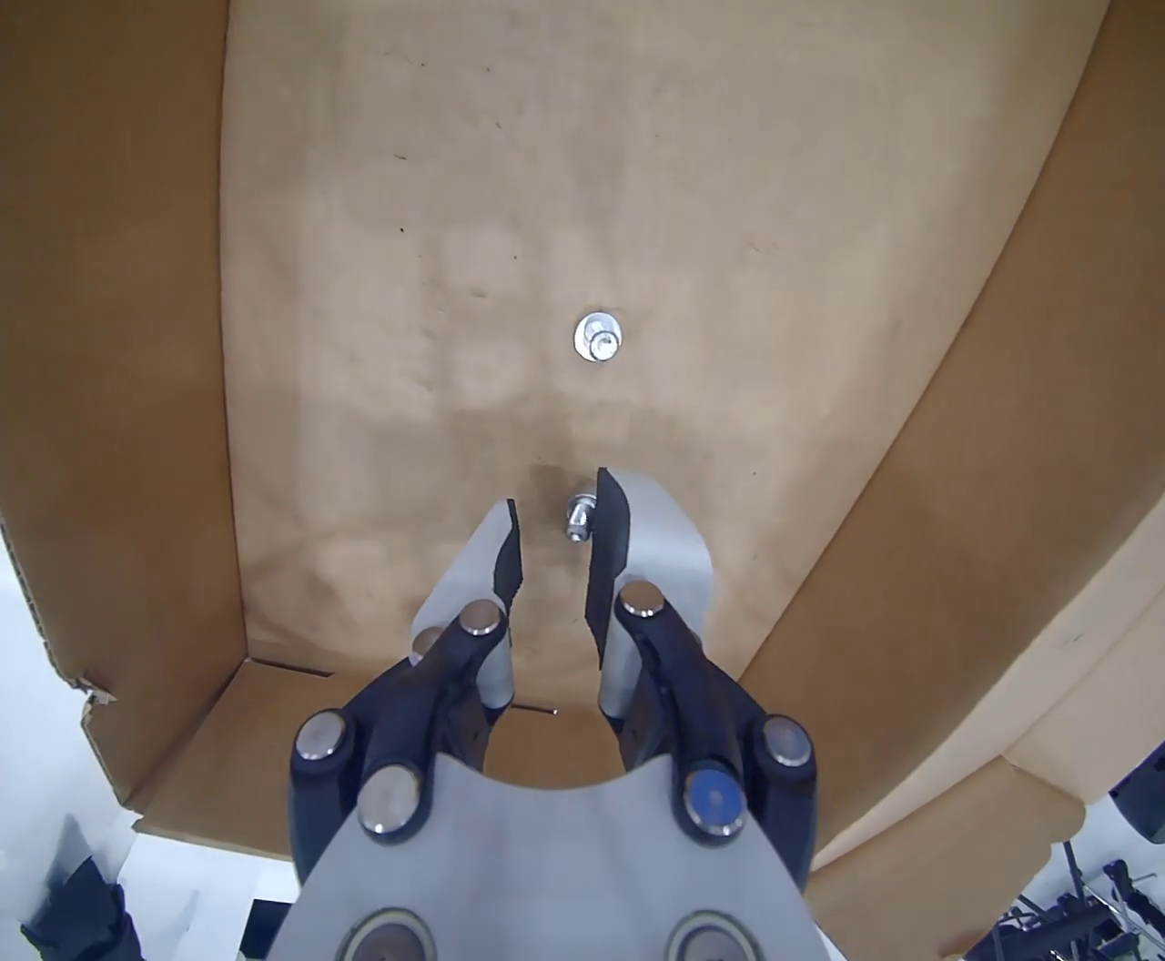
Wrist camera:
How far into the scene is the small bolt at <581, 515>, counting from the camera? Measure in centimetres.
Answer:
Close to 14.3 centimetres.
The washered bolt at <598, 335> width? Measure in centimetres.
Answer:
Approximately 1.4 centimetres.
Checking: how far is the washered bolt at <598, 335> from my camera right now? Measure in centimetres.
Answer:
Around 12.2 centimetres.
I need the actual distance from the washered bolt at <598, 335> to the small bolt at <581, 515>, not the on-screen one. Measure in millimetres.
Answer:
About 56 millimetres.
